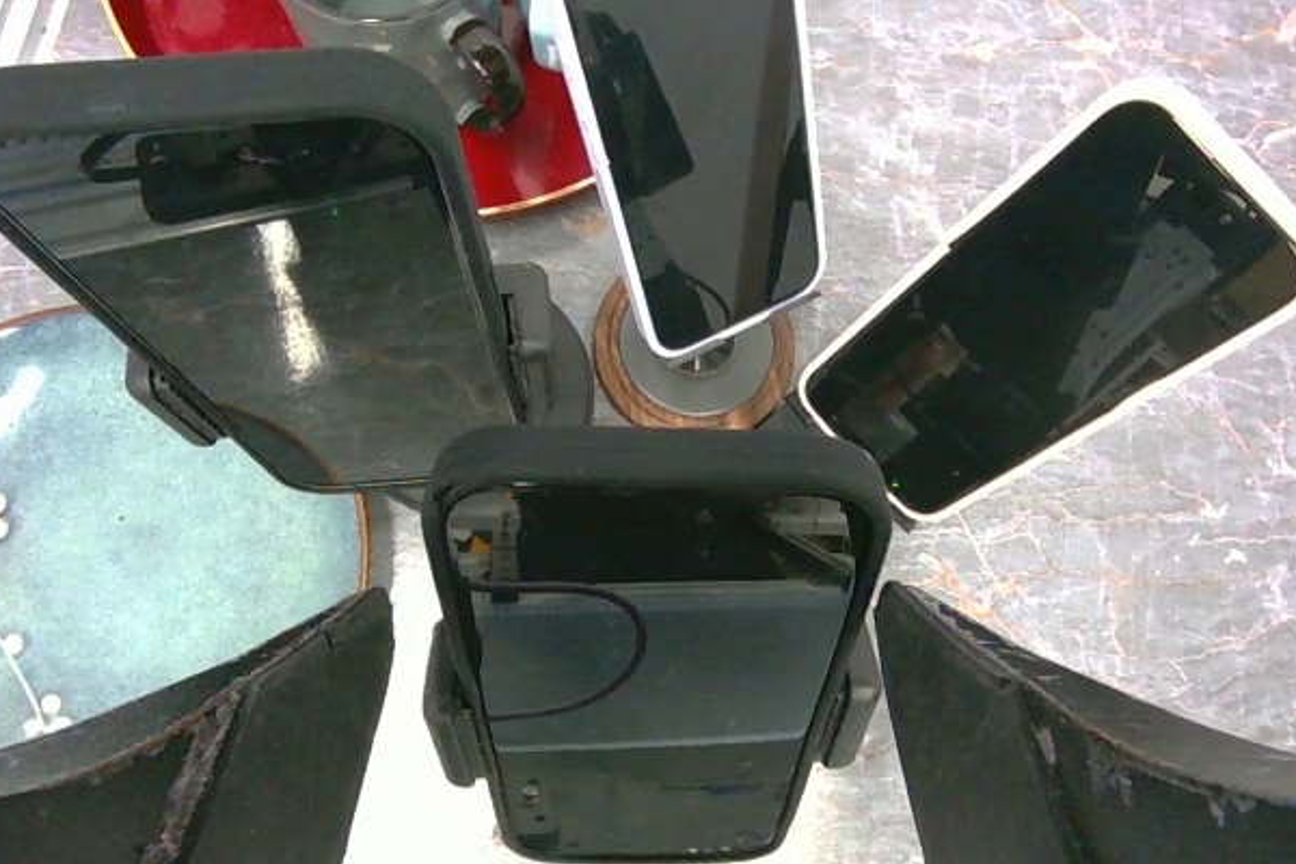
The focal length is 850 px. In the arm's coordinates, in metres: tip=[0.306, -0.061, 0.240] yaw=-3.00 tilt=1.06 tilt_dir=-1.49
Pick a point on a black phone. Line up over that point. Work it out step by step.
Black phone: pixel (657, 588)
Spot straight below the gripper: (633, 610)
Gap right in the image ~ 0.004 m
Gap up in the image ~ 0.004 m
Image right, in the arm's axes = (cos(yaw), sin(yaw)) = (cos(-3.00), sin(-3.00)) = (-0.990, -0.141)
Image up, in the arm's axes = (-sin(yaw), cos(yaw)) = (0.141, -0.990)
Move = gap right * image right + gap up * image up = 0.004 * (-0.990, -0.141) + 0.004 * (0.141, -0.990) = (-0.003, -0.005) m
New position = tip + move = (0.306, -0.061) + (-0.003, -0.005) = (0.303, -0.066) m
Distance to move = sqrt((-0.003)**2 + (-0.005)**2) = 0.006 m
Already lined up (within 0.02 m)? 0.006 < 0.02, so yes
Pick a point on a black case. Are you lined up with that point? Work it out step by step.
Black case: pixel (551, 456)
Spot straight below the gripper: (633, 610)
Gap right in the image ~ -0.014 m
Gap up in the image ~ 0.021 m
Image right, in the arm's axes = (cos(yaw), sin(yaw)) = (cos(-3.00), sin(-3.00)) = (-0.990, -0.141)
Image up, in the arm's axes = (-sin(yaw), cos(yaw)) = (0.141, -0.990)
Move = gap right * image right + gap up * image up = -0.014 * (-0.990, -0.141) + 0.021 * (0.141, -0.990) = (0.017, -0.019) m
New position = tip + move = (0.306, -0.061) + (0.017, -0.019) = (0.323, -0.080) m
Distance to move = sqrt(0.017**2 + (-0.019)**2) = 0.025 m
Lined up (within 0.02 m)? 0.025 >= 0.02, so no
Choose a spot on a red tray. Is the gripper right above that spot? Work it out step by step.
Red tray: pixel (528, 165)
Spot straight below the gripper: (633, 610)
Gap right in the image ~ -0.029 m
Gap up in the image ~ 0.217 m
Image right, in the arm's axes = (cos(yaw), sin(yaw)) = (cos(-3.00), sin(-3.00)) = (-0.990, -0.141)
Image up, in the arm's axes = (-sin(yaw), cos(yaw)) = (0.141, -0.990)
Move = gap right * image right + gap up * image up = -0.029 * (-0.990, -0.141) + 0.217 * (0.141, -0.990) = (0.059, -0.211) m
New position = tip + move = (0.306, -0.061) + (0.059, -0.211) = (0.365, -0.272) m
Distance to move = sqrt(0.059**2 + (-0.211)**2) = 0.219 m
Lined up (within 0.02 m)? 0.219 >= 0.02, so no
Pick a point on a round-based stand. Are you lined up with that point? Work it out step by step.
Round-based stand: pixel (729, 387)
Spot straight below the gripper: (633, 610)
Gap right in the image ~ 0.064 m
Gap up in the image ~ 0.113 m
Image right, in the arm's axes = (cos(yaw), sin(yaw)) = (cos(-3.00), sin(-3.00)) = (-0.990, -0.141)
Image up, in the arm's axes = (-sin(yaw), cos(yaw)) = (0.141, -0.990)
Move = gap right * image right + gap up * image up = 0.064 * (-0.990, -0.141) + 0.113 * (0.141, -0.990) = (-0.047, -0.121) m
New position = tip + move = (0.306, -0.061) + (-0.047, -0.121) = (0.259, -0.182) m
Distance to move = sqrt((-0.047)**2 + (-0.121)**2) = 0.130 m
Lined up (within 0.02 m)? 0.130 >= 0.02, so no
